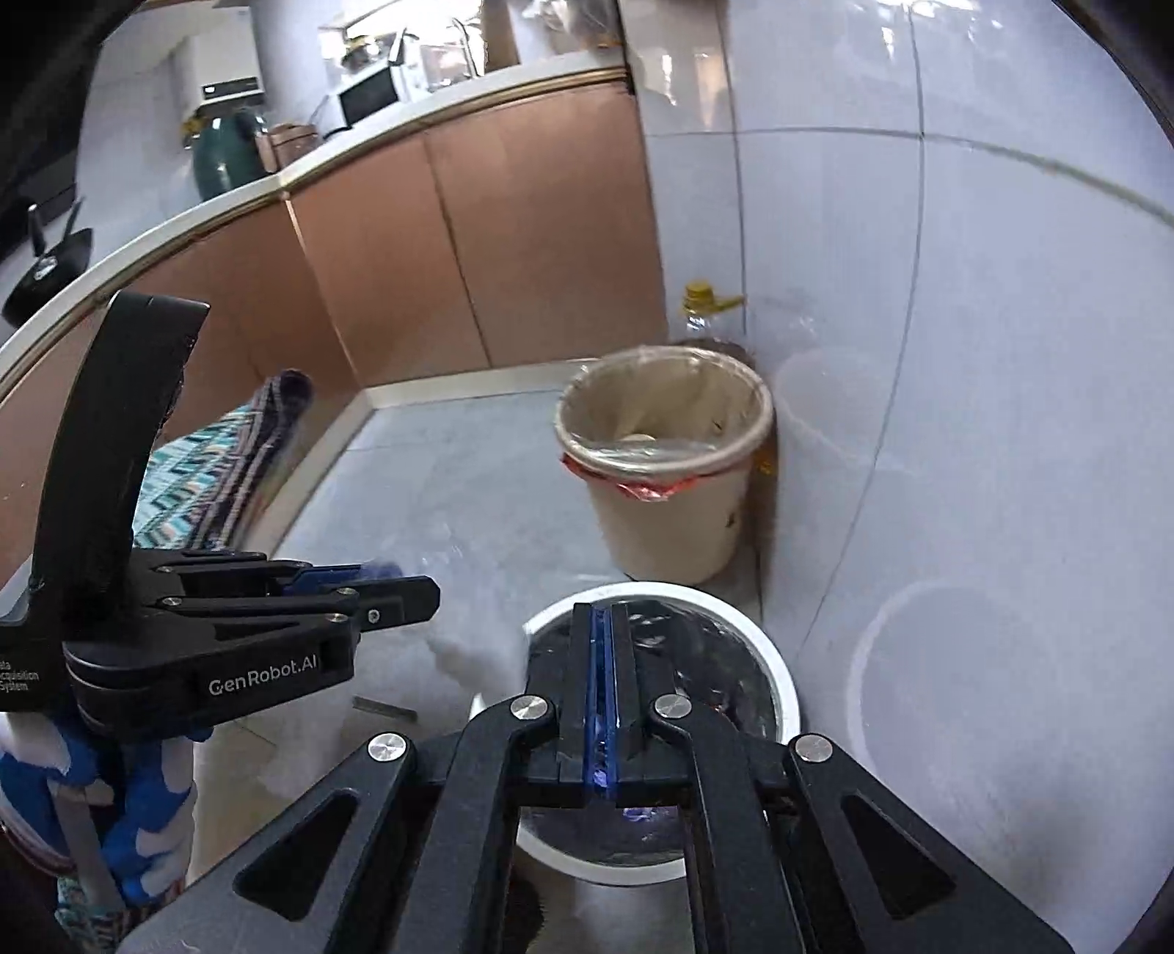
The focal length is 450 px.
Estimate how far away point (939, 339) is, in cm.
12.7
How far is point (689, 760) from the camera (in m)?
0.07
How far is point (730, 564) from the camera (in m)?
0.69
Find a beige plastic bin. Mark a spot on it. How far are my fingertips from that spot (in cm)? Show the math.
Where the fingertips would meet: at (602, 625), depth ~ 12.9 cm
Beige plastic bin: at (662, 432), depth ~ 69.6 cm
Ahead = object depth - fingertip depth = 69.6 - 12.9 = 56.7 cm
Right of the fingertips ~ 9.8 cm
Down from the fingertips ~ -14.2 cm
Distance = sqrt(ahead**2 + right**2 + down**2) = sqrt(56.7**2 + 9.8**2 + (-14.2)**2) = 59.3 cm
